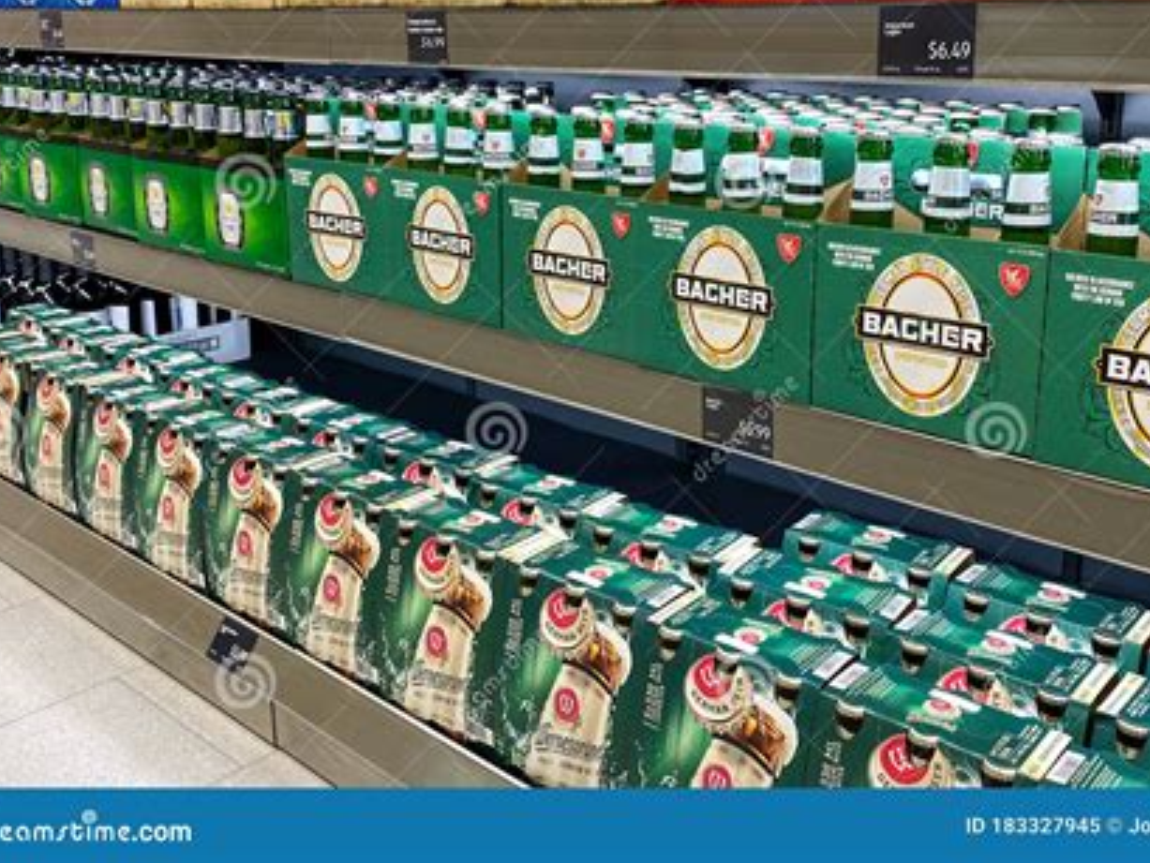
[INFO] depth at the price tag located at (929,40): 155 centimetres
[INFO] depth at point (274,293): 235 centimetres
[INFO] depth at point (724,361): 177 centimetres
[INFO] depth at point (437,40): 198 centimetres
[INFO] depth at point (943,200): 162 centimetres
